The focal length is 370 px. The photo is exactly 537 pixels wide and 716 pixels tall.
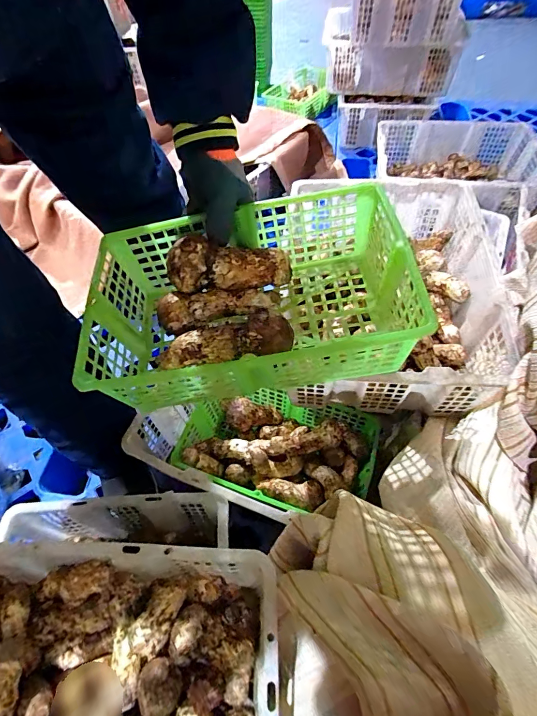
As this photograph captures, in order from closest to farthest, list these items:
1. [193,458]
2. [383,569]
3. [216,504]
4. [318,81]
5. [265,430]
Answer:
[383,569], [216,504], [193,458], [265,430], [318,81]

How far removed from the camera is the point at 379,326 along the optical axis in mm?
454

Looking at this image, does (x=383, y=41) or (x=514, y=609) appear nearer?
(x=514, y=609)

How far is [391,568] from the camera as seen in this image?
363 millimetres

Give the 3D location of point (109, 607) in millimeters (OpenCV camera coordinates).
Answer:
(-166, 262, 386)

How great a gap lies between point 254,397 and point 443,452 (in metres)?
0.37

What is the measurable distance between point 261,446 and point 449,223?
571 mm

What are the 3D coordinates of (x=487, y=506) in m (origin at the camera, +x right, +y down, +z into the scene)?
(0.285, 0.193, 0.480)

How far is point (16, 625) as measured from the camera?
0.40m

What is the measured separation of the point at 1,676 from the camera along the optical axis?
1.176 ft

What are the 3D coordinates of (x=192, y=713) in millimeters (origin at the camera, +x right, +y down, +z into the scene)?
(-76, 359, 372)

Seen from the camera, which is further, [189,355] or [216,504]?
[216,504]

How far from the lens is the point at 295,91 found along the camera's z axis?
1.57 meters

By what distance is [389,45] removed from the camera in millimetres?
1090

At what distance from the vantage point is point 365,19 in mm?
1061

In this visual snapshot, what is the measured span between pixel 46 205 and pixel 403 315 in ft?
3.38

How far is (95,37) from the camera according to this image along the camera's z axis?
40.7 centimetres

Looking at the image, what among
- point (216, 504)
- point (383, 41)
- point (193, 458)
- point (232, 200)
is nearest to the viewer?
point (232, 200)

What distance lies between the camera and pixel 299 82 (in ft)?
5.23

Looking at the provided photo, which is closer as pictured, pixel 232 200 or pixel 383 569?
pixel 383 569

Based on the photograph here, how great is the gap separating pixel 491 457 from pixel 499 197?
0.85 metres

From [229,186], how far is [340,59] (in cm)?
116.6

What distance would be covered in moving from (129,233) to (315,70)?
1556mm
